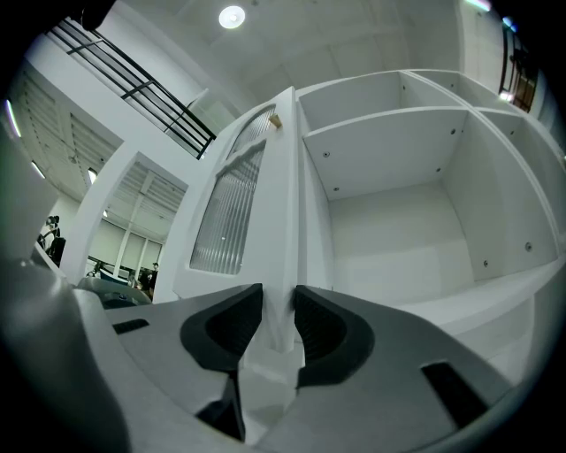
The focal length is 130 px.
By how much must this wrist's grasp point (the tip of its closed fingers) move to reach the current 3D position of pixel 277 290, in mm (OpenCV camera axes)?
(5, 9, 5)

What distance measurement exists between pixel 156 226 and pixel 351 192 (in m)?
5.164

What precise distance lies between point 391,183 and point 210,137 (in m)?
2.799

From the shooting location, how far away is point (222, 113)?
331.1cm

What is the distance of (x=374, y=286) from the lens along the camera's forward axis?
268 mm

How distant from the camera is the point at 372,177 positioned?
307 millimetres

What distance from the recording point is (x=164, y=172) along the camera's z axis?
4.273ft

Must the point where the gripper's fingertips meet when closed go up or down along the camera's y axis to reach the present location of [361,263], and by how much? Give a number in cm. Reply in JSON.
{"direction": "down", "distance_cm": 5.6}

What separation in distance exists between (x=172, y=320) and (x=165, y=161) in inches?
77.71

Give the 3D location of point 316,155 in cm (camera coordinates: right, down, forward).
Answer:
(8.1, -14.6, 27.4)

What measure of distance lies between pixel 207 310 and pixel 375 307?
0.300 ft

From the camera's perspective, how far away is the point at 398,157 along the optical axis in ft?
0.780

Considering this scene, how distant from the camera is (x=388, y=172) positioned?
0.284 m

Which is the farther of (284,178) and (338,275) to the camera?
(338,275)

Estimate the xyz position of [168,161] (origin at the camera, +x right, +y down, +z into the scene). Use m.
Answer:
(-1.376, -0.740, 1.296)

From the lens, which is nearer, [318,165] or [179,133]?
[318,165]

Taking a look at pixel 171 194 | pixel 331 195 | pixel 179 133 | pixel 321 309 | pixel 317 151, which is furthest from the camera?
pixel 171 194

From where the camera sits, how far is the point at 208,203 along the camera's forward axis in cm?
28.9

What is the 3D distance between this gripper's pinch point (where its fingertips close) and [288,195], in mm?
91

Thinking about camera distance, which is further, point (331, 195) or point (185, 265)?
point (331, 195)

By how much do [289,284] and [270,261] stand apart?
0.029m

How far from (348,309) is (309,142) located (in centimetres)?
28.3

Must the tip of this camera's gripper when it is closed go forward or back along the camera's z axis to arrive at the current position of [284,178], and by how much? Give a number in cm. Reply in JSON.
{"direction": "forward", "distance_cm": 4.7}

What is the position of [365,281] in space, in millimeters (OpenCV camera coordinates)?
(214, 151, 284)

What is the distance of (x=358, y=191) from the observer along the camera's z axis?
1.195 ft

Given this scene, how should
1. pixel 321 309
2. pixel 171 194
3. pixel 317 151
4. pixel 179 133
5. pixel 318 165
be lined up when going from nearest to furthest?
pixel 321 309 → pixel 317 151 → pixel 318 165 → pixel 179 133 → pixel 171 194

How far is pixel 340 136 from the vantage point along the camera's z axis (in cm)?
22.7
